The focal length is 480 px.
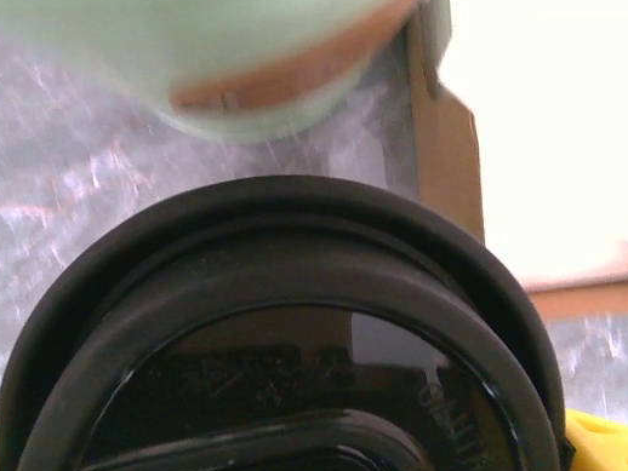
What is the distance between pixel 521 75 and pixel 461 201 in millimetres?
37

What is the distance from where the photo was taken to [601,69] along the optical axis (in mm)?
129

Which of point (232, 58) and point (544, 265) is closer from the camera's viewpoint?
point (232, 58)

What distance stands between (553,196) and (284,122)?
90 millimetres

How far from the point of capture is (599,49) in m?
0.128

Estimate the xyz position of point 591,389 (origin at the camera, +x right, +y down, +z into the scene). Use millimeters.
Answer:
(112, 63, 192)

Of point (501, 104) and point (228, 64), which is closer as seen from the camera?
point (228, 64)

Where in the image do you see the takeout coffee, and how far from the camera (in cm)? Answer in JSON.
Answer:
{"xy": [283, 363], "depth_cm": 5.6}

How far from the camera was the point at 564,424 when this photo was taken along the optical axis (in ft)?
0.241

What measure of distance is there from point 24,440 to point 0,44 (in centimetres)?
15.5

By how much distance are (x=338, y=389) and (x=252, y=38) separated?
0.159 ft

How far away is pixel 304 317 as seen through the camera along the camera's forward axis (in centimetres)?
5.5

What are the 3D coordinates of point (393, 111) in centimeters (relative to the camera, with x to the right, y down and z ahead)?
(2.9, -4.5, 17.5)

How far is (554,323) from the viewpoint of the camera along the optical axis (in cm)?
18.8

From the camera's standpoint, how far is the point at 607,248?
132 mm

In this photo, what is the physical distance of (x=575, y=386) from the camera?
192mm

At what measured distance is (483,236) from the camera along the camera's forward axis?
0.421 feet
